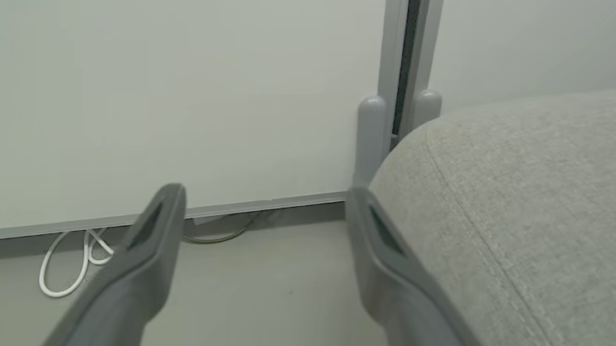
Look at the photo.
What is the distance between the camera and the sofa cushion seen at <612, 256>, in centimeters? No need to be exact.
18 centimeters
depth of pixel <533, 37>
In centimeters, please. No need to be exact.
58 centimeters
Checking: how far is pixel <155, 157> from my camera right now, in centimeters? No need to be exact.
57 centimeters
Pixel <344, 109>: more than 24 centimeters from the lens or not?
Yes
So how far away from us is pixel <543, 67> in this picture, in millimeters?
610 millimeters
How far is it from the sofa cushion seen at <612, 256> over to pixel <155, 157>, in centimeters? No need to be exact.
53 centimeters
